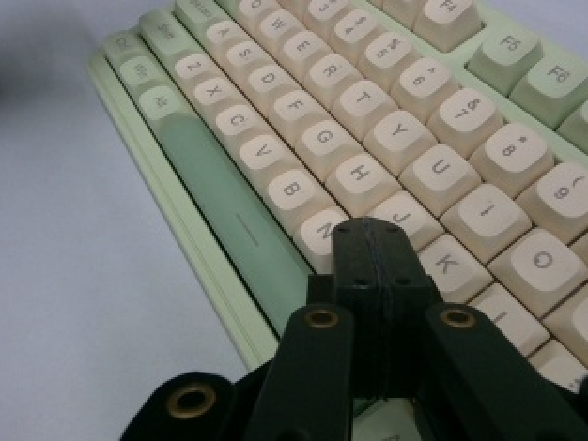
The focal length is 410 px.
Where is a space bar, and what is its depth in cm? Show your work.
Pixel: (265, 258)
Endpoints: (215, 232), (262, 201)
Size in the image = √((262 − 215)² + (232 − 201)²) = 56 px
Actual size ≈ 1.7 cm
Distance from the camera = focal length × actual size / size in the image = 410 × 1.7 / 56 = 12.4 cm
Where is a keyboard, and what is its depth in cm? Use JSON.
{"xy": [312, 113], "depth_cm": 14.0}
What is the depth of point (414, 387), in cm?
7.4
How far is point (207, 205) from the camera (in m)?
0.131
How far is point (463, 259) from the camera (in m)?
0.107
